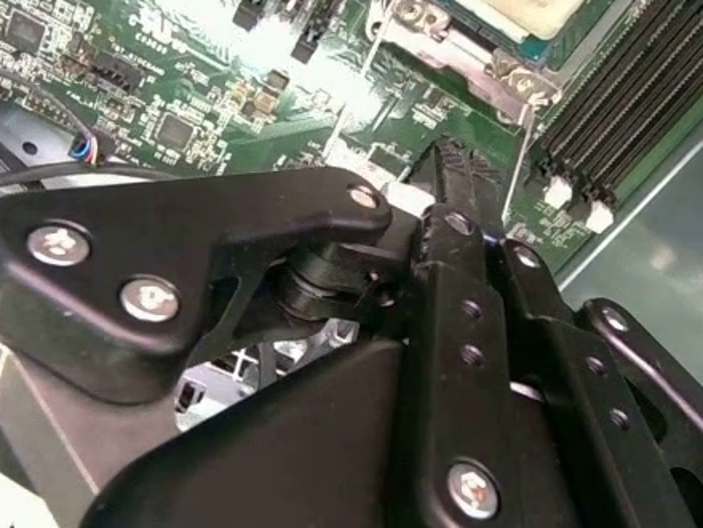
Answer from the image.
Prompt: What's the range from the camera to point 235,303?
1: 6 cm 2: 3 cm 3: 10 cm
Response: 3: 10 cm

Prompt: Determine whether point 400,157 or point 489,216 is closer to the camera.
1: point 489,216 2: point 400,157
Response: 1: point 489,216

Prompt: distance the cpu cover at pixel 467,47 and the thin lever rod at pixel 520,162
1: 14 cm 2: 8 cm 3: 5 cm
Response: 3: 5 cm

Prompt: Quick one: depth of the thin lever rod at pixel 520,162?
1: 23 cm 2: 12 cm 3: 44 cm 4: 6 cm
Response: 1: 23 cm

